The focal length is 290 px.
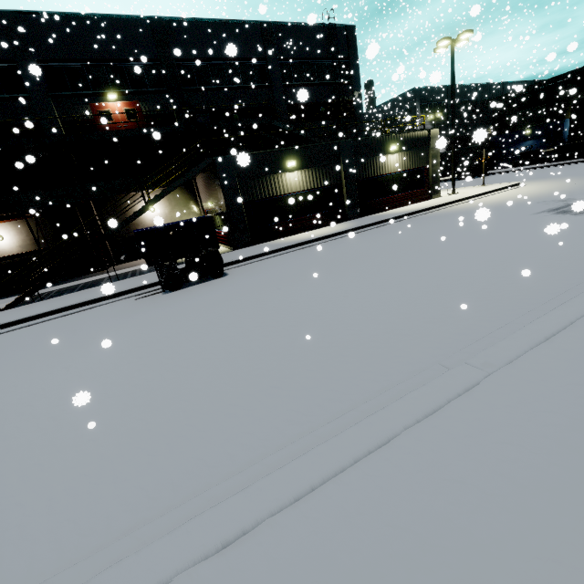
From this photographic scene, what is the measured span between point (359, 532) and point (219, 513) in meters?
1.18

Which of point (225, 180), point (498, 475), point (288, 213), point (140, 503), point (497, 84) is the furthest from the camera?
point (497, 84)

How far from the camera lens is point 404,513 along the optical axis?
2260 mm

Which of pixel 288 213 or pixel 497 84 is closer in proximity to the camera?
pixel 288 213

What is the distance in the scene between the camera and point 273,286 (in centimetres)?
957

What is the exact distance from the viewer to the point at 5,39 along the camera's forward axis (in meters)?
16.7

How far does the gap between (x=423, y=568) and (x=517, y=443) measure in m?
1.42

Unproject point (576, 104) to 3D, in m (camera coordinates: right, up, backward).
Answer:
(33.07, 21.81, -33.97)

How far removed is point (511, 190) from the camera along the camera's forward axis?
20.8m

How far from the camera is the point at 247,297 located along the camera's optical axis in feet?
29.5

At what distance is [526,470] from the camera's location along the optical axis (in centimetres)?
239

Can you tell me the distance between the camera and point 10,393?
5.92 m

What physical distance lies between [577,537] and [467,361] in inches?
78.6

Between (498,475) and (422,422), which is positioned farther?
(422,422)

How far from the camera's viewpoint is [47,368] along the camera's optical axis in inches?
267

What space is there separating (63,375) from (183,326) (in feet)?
8.68

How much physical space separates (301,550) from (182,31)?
28.1 m

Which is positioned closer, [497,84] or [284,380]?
[284,380]

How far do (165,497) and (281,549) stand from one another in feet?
5.08

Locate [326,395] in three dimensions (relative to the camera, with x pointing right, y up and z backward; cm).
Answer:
(48, -145, -409)

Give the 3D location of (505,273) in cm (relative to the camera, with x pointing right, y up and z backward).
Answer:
(512, 45, -702)

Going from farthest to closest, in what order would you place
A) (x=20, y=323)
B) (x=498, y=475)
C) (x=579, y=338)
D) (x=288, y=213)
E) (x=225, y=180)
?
(x=288, y=213) → (x=225, y=180) → (x=20, y=323) → (x=579, y=338) → (x=498, y=475)

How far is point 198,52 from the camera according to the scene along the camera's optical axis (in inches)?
824
